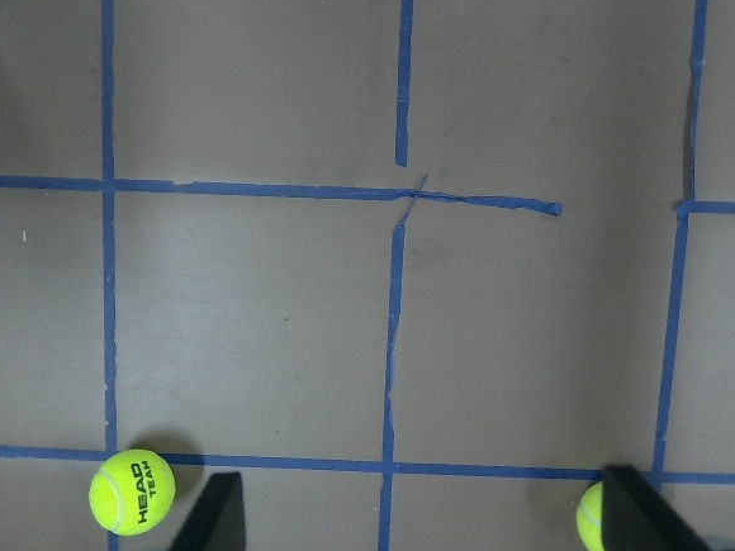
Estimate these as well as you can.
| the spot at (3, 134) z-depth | 49.0 cm |
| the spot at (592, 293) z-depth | 49.7 cm |
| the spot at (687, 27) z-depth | 46.9 cm |
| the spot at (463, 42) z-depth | 47.4 cm |
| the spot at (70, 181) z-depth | 49.4 cm |
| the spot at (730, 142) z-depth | 47.9 cm |
